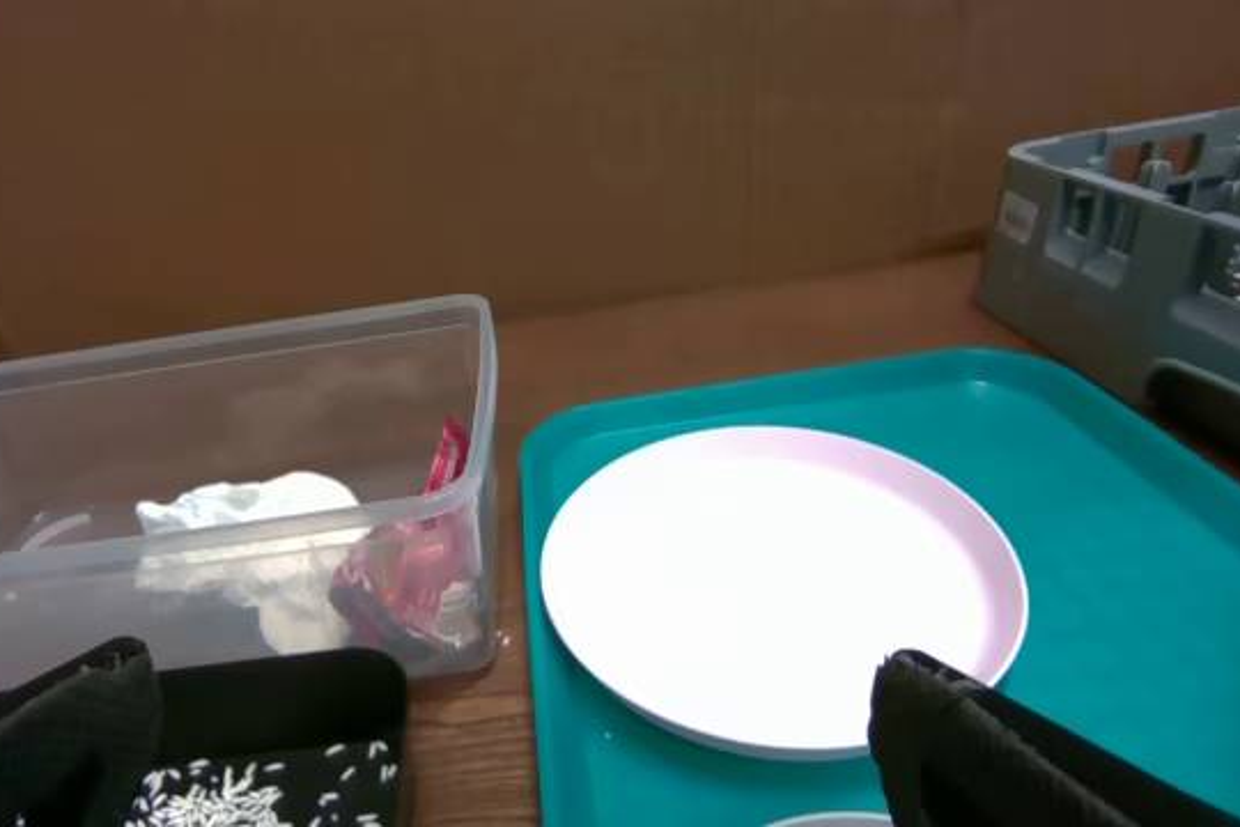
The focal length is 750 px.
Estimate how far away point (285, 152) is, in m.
0.560
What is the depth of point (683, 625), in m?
0.303
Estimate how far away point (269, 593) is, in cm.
26.9
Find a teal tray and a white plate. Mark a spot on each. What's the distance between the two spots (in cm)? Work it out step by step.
Teal tray: at (1121, 515), depth ≈ 32.4 cm
White plate: at (770, 552), depth ≈ 33.1 cm
Offset in the image plane ≈ 15.4 cm
Depth offset = 33.1 - 32.4 = 0.7 cm
Distance = sqrt(offset in the image plane^2 + depth offset^2) = sqrt(15.4^2 + 0.7^2) = 15.4 cm
